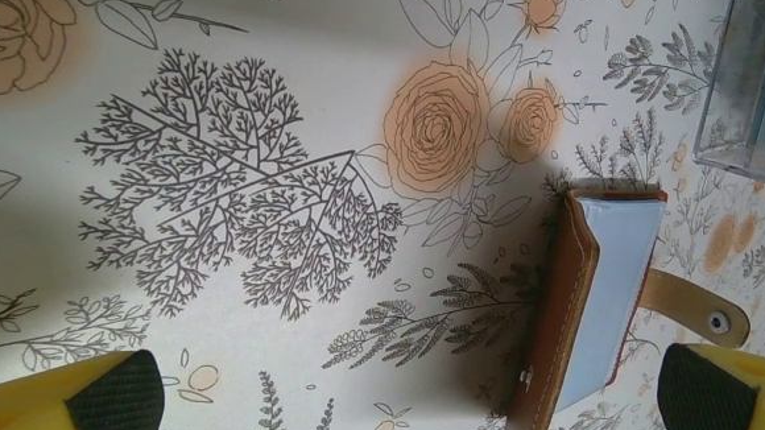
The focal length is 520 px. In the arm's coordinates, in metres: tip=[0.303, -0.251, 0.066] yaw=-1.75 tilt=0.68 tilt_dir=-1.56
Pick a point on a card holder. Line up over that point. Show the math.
Card holder: at (577, 253)
Where the gripper would land: (283, 268)
Offset right in the picture ≈ 0.079 m
Offset up in the picture ≈ -0.008 m, ignoring height (the point only appears above the landing spot because of the viewpoint)
Picture right, in the arm's axes = (cos(yaw), sin(yaw)) = (cos(-1.75), sin(-1.75)) = (-0.178, -0.984)
Picture up, in the arm's axes = (-sin(yaw), cos(yaw)) = (0.984, -0.178)
Move = offset right · picture right + offset up · picture up = 0.079 · (-0.178, -0.984) + (-0.008) · (0.984, -0.178) = (-0.022, -0.076) m
Goal = tip + move = (0.303, -0.251) + (-0.022, -0.076) = (0.281, -0.327) m
Length of the move = √((-0.022)² + (-0.076)²) = 0.079 m
Lined up before the move (within 0.02 m)? 0.079 ≥ 0.02, so no
